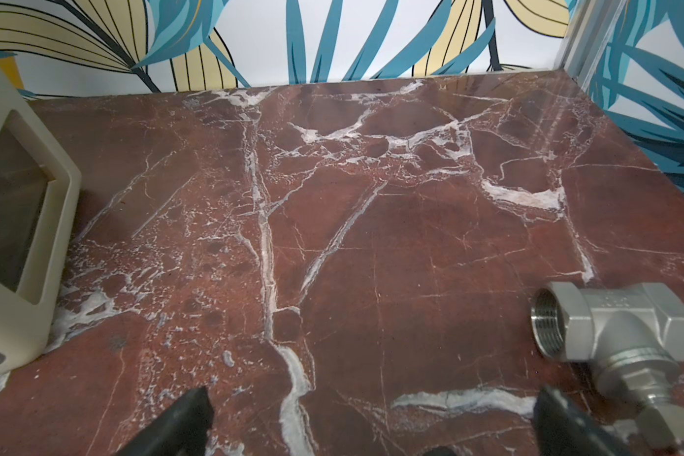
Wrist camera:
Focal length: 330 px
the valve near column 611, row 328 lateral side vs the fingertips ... Right
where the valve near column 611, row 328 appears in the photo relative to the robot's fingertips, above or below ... Above
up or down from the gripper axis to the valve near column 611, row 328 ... Down
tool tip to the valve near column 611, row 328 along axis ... 60 mm
